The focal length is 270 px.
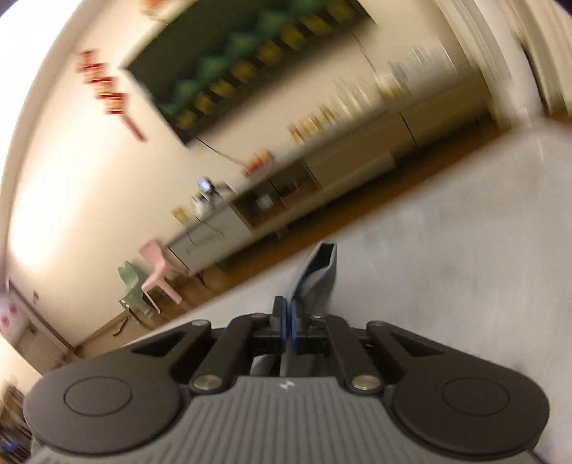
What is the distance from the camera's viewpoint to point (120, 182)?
1.911m

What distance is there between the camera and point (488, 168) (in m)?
0.309

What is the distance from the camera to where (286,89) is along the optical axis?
1.497 meters

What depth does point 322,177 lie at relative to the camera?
1435 mm

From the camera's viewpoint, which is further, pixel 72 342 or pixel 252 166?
pixel 72 342

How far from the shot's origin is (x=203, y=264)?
1.852 m

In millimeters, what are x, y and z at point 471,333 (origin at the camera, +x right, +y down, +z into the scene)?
(156, 75, 182)

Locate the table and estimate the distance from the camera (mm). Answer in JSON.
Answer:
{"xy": [465, 268], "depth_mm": 236}

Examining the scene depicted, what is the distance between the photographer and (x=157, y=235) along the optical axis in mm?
2183

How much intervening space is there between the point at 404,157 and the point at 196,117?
1307 mm

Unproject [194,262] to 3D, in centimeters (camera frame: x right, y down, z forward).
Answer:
(-67.3, 12.2, 185.6)

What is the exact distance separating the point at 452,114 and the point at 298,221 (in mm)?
1198

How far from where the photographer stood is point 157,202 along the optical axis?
6.592 feet

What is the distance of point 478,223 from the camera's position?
261 millimetres

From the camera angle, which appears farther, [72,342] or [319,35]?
[72,342]

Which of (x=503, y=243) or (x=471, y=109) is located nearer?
(x=503, y=243)

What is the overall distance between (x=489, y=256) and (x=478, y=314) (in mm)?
72

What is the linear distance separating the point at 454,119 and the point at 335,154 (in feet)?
2.414

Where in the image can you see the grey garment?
(316,275)
